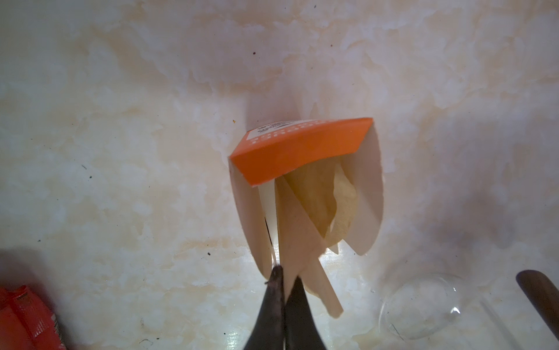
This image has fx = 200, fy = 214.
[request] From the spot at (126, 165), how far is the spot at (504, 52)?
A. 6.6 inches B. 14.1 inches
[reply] B
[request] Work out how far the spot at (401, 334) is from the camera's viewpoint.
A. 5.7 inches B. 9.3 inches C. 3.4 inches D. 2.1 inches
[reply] B
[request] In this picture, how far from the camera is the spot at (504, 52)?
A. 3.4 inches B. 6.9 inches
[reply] B
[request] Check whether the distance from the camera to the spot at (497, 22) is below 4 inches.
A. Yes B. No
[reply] B
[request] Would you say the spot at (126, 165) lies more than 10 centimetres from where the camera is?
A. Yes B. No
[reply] A
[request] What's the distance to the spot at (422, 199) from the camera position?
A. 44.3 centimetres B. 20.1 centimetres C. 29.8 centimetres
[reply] B
